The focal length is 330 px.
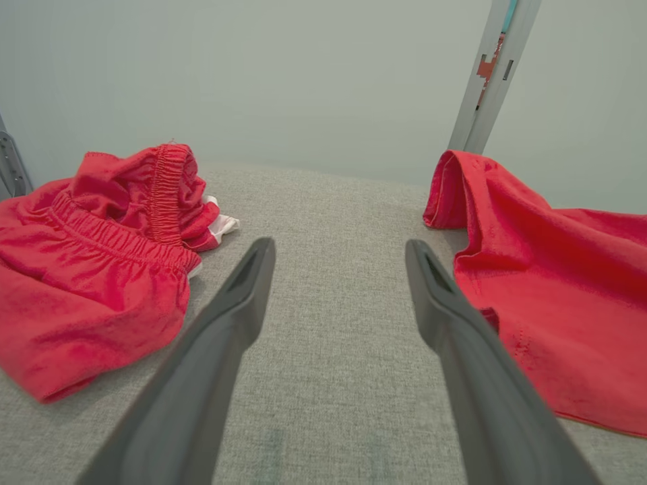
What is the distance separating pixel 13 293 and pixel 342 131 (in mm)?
590

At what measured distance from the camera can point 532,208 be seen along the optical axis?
0.820ft

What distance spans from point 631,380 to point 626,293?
3.48 inches

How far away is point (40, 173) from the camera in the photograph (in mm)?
753

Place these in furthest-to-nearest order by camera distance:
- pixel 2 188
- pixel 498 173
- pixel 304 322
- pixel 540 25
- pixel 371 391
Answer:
pixel 2 188, pixel 540 25, pixel 498 173, pixel 304 322, pixel 371 391

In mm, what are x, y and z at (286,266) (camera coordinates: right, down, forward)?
(-27, 18, 248)

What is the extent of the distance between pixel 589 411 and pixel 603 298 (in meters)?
0.116

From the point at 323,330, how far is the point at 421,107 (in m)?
0.556

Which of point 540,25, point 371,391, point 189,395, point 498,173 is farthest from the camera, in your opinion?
point 540,25

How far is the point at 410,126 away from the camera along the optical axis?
0.646 meters

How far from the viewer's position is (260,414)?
164 mm

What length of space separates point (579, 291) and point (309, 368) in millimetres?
222

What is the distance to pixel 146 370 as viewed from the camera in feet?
0.576

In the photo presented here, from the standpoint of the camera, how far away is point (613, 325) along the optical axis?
0.226 m

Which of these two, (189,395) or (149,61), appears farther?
(149,61)

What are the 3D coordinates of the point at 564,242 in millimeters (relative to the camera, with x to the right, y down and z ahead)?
(187, 0, 249)

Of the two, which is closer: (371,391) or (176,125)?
(371,391)

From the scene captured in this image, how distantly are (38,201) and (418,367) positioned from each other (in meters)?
0.279

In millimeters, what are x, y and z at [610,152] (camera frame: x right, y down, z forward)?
(593, -185, 645)

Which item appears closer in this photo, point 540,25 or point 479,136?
point 540,25

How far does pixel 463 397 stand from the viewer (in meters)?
0.066

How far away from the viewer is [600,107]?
598 millimetres

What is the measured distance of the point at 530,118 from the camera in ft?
2.041
